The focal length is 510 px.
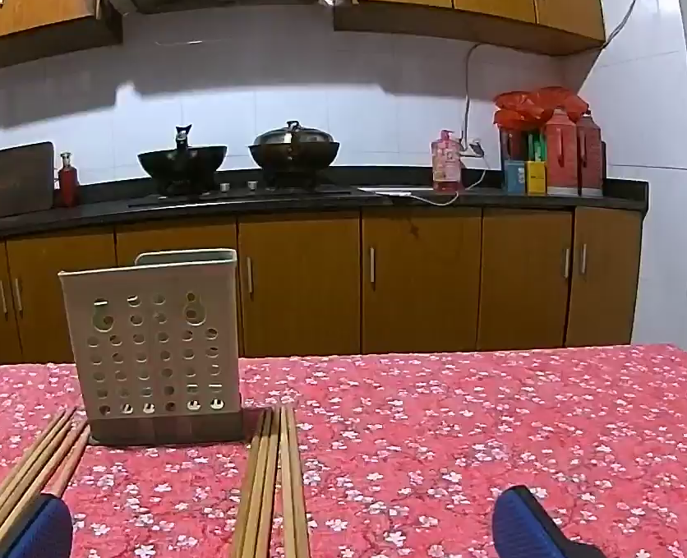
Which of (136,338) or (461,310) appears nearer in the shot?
(136,338)

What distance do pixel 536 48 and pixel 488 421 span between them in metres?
2.216

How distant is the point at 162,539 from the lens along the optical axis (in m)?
0.256

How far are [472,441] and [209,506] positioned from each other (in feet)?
0.691

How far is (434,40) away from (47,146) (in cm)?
172.6

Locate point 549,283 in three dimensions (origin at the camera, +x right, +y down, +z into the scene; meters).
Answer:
(0.752, -0.003, 1.748)

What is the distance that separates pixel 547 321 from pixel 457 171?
73.6 cm

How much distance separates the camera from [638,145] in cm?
177.3

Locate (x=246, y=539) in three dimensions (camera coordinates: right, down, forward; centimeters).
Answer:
(-5.3, 14.7, 25.7)

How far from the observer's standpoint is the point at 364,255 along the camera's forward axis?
1.605m

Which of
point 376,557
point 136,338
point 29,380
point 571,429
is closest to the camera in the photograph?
point 376,557

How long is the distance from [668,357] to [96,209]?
5.436 ft

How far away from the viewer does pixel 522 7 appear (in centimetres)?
175.7

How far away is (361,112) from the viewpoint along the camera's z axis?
82.00 inches

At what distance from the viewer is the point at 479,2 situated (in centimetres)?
172.5

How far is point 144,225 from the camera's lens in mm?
1454

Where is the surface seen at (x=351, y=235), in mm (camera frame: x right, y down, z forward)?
(25, -136, 1584)

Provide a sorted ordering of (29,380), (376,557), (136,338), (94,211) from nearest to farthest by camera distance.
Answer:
(376,557)
(136,338)
(29,380)
(94,211)

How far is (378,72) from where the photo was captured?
2.069m

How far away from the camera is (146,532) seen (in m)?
0.260

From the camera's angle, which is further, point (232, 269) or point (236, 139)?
point (236, 139)

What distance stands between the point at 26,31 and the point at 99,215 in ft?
2.763

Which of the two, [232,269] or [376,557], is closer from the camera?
[376,557]
